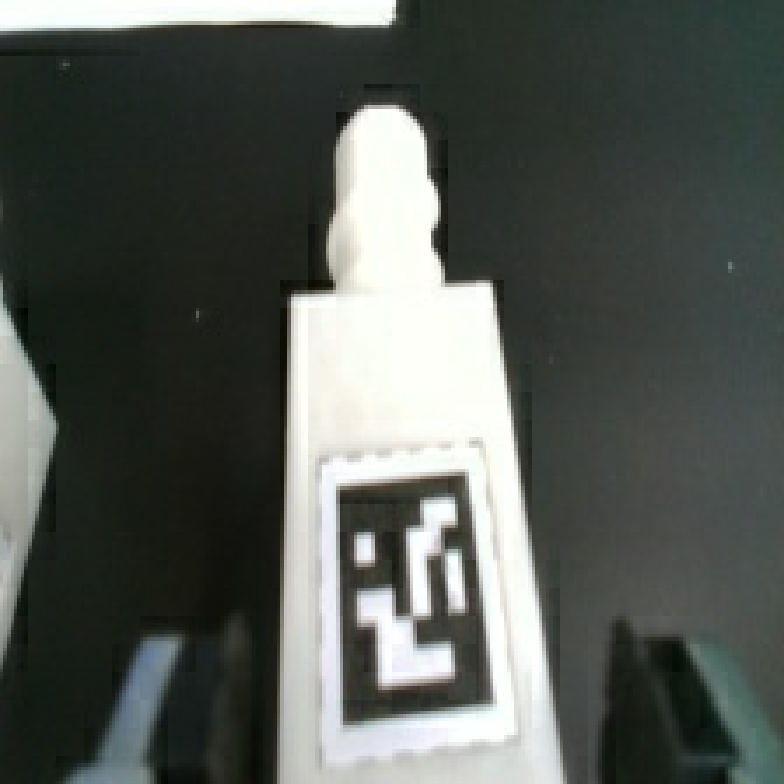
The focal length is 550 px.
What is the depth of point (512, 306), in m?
0.140
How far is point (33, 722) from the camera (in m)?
0.101
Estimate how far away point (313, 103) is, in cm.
16.5
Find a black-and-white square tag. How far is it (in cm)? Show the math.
Position in the image: (414, 656)
Edges: (322, 612), (499, 593)
Span in the image = sqrt((499 - 322)**2 + (612 - 593)**2) = 178 px
Real span ~ 2.5 cm
Depth = focal length * real span / span in the image = 550 * 2.5 / 178 = 7.7 cm
